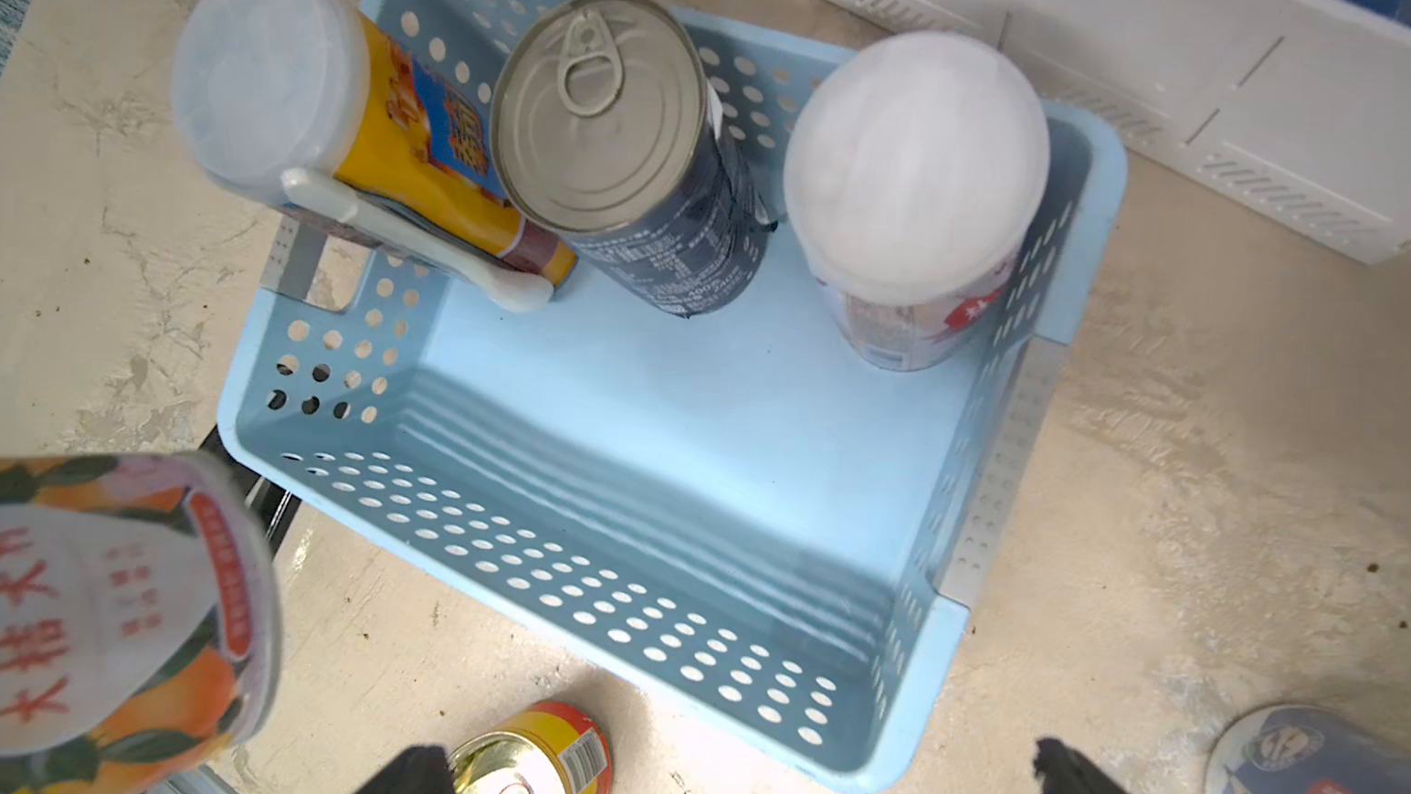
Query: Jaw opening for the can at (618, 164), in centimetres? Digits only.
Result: 7.2
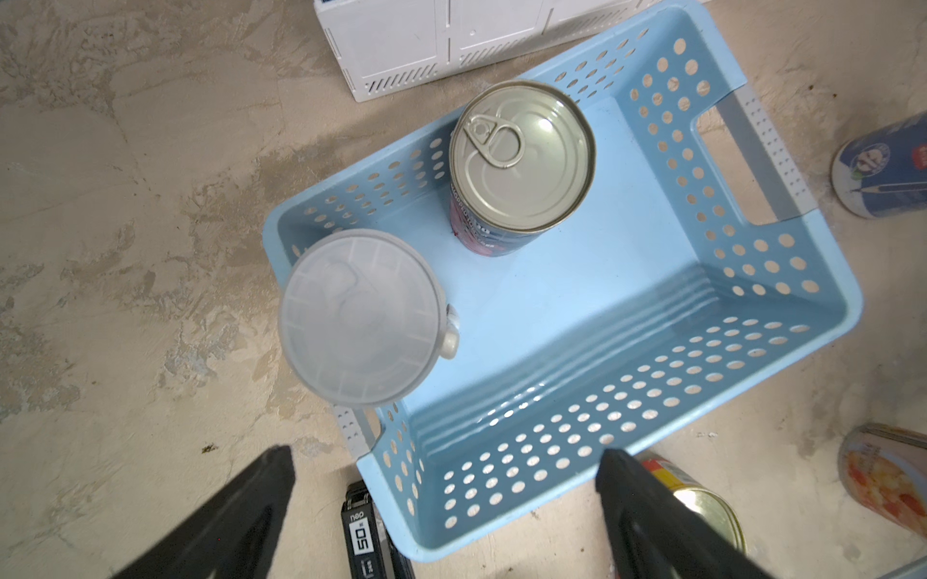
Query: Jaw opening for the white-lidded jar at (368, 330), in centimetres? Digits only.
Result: 6.2
